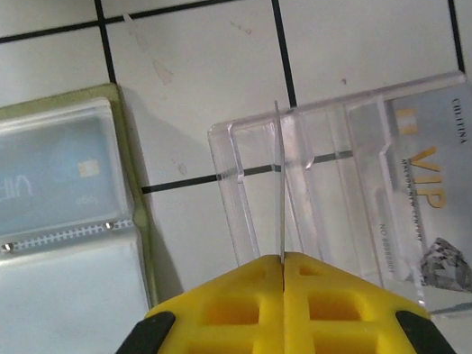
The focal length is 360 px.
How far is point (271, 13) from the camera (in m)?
0.203
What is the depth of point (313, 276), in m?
0.075
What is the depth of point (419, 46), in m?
0.204
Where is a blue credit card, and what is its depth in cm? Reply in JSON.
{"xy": [49, 174], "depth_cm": 19.4}
